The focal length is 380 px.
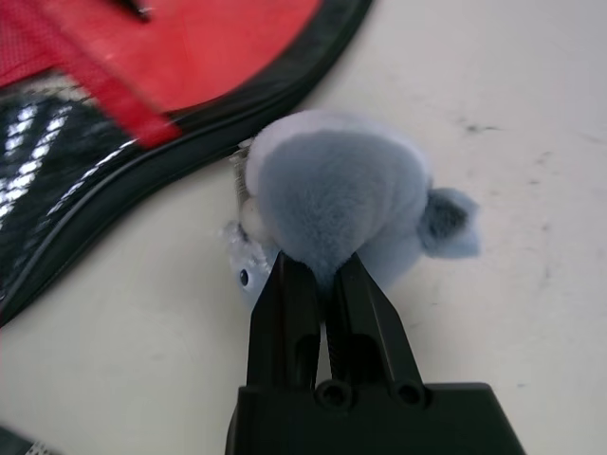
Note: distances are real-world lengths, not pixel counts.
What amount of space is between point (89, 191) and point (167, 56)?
6.9cm

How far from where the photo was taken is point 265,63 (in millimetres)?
176

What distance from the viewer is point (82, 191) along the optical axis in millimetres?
162

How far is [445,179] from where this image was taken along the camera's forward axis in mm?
203

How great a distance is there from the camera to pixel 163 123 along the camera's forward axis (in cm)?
16.7

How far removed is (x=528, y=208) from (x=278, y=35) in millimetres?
167

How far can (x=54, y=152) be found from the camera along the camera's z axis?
0.16 meters

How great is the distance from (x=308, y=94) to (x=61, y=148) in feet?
0.38

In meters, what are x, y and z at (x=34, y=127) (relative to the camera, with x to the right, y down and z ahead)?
(-0.112, -0.042, 0.157)

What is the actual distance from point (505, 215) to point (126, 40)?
0.21m

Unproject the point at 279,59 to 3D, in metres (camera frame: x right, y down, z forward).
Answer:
(-0.009, -0.080, 0.178)

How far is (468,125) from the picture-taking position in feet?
0.66

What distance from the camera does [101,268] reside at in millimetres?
174

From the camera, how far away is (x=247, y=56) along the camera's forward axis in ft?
0.57

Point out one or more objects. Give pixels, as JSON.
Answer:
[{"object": "grey-white soft ball", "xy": [332, 189]}]
